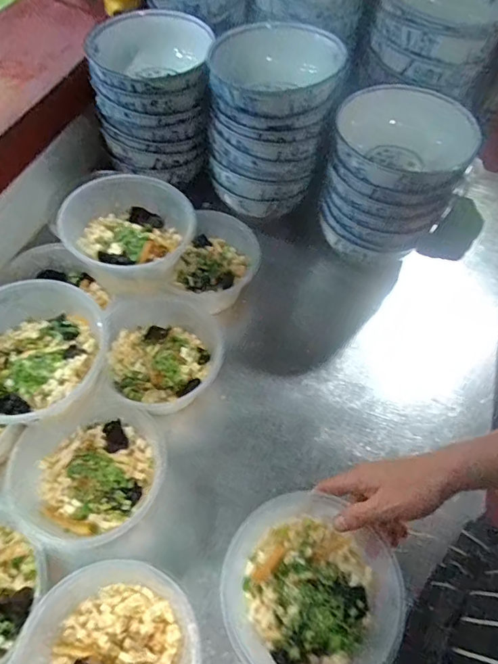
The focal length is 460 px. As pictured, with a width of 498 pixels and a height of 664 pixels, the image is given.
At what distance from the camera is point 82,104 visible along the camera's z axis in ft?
2.458

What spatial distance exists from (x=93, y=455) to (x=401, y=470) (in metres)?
0.355

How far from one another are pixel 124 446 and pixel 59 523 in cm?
10.8

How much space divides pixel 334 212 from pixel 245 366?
0.284 metres

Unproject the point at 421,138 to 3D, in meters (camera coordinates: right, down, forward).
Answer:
(0.263, -0.296, 0.697)

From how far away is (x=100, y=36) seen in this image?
2.423 feet

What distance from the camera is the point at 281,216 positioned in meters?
0.808

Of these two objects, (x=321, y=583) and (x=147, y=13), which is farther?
(x=147, y=13)

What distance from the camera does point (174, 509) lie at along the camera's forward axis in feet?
1.928

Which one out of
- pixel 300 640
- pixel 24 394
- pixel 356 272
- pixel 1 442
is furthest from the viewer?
pixel 356 272

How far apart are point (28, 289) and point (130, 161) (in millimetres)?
359

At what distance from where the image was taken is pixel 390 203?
646 mm

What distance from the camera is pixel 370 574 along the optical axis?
466 mm

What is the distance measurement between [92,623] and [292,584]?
0.210 metres

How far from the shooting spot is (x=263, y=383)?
0.676 metres

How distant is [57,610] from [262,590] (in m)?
0.213

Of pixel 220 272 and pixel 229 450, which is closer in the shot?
pixel 229 450

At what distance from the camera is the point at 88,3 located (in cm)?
86.2

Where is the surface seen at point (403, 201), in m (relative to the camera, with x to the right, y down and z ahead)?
(0.218, -0.184, 0.642)

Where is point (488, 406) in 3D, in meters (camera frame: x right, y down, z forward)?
(0.364, 0.113, 0.692)

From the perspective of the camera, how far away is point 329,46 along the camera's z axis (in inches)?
27.89

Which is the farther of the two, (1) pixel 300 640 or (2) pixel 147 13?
(2) pixel 147 13

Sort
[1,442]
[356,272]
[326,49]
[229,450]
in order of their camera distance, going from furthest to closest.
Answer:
1. [356,272]
2. [326,49]
3. [229,450]
4. [1,442]
